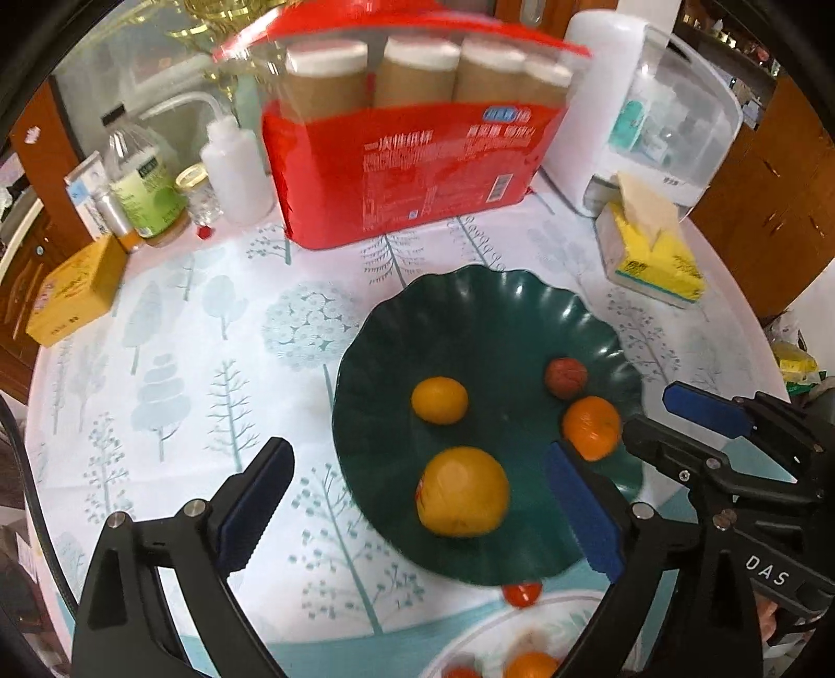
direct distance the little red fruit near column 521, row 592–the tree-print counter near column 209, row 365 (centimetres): 29.0
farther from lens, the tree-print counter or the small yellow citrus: tree-print counter
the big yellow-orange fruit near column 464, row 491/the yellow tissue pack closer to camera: big yellow-orange fruit
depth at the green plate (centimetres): 26.0
